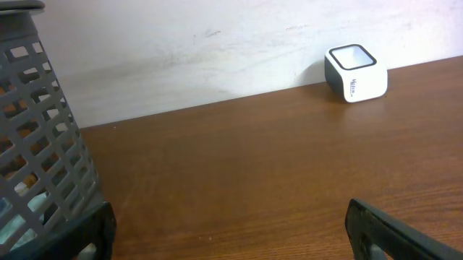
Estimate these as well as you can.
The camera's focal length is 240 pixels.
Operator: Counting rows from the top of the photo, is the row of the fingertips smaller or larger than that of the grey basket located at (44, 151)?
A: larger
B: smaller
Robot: A: larger
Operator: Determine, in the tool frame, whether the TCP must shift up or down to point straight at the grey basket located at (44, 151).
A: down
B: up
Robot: A: down
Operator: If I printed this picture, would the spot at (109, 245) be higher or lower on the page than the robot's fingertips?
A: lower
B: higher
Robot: A: lower
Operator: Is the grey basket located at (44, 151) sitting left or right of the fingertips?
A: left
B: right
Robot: A: left
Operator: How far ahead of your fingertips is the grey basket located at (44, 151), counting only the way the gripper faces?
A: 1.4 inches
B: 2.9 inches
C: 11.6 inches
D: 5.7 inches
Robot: D: 5.7 inches
